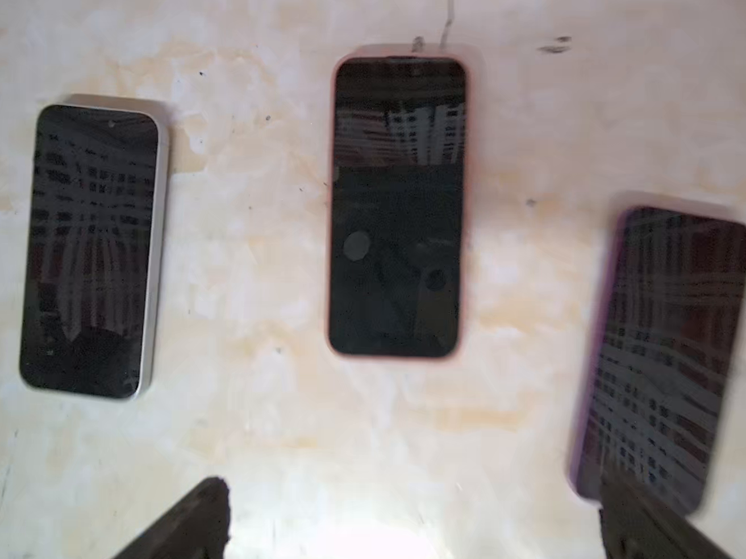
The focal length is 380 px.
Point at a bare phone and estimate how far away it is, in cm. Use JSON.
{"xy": [678, 274], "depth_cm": 19.5}
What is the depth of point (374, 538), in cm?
20.9
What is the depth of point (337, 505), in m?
0.210
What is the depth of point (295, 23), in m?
0.211
